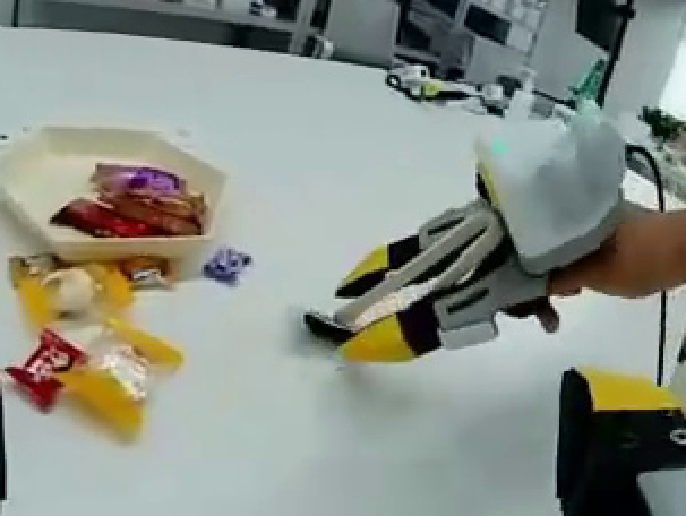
Tell me the distance from the viewpoint to pixel (177, 59). Give it in centimetres.
=> Pixel (177, 59) sits about 89.0 centimeters away.
So is pixel (299, 35) further from the camera than 100 centimeters, would you say?
=> Yes.
which one closer to camera, pixel (155, 297) or pixel (440, 150)?
=> Pixel (155, 297), by the look of it.
Check if pixel (397, 114) is closer to camera than pixel (413, 458).
=> No.
How far into the scene is pixel (211, 96), counting from the camera (centimetres)?
=> 74.6 centimeters.
How much is the distance from pixel (397, 114) to pixel (299, 35) (centimetres)?
=> approx 172.7 centimeters
Distance between pixel (440, 150) and pixel (177, 59) please
Give it in centimetres.
=> Around 56.9 centimeters.
